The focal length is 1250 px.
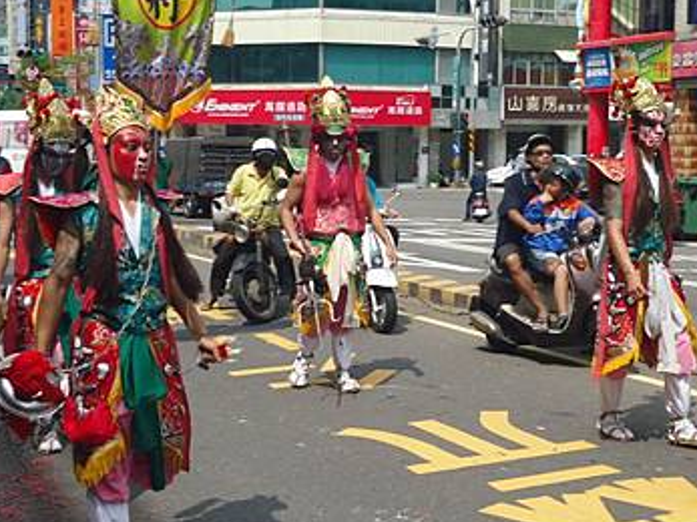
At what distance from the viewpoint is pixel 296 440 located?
7142mm

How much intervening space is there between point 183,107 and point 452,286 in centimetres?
335

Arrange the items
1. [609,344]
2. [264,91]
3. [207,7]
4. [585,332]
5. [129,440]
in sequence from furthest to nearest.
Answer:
[264,91] → [207,7] → [585,332] → [609,344] → [129,440]

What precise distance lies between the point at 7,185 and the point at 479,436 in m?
3.68

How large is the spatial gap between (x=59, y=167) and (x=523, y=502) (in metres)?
2.92

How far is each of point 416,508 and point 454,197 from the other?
3882cm

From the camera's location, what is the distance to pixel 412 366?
9.58 meters

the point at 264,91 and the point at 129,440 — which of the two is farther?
the point at 264,91

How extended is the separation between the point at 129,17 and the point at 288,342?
353 centimetres

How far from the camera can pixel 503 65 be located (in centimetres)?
5702

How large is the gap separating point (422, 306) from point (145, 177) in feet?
27.7

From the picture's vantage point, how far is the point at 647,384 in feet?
28.4

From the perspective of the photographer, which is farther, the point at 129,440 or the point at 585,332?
the point at 585,332

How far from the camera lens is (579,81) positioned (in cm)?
3333

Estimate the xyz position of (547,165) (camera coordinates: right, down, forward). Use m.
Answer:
(1.46, -0.70, 9.13)

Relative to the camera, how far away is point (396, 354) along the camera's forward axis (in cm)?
1014

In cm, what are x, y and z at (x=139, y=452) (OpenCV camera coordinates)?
(-81, 74, 487)

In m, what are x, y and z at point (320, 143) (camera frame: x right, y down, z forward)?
(-0.19, -0.80, 8.55)

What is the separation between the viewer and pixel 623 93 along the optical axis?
6926 millimetres

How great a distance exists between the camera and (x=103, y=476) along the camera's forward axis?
464 cm

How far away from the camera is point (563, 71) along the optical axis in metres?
57.8

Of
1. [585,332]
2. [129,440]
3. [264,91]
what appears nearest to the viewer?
[129,440]

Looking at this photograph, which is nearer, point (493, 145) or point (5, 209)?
point (5, 209)
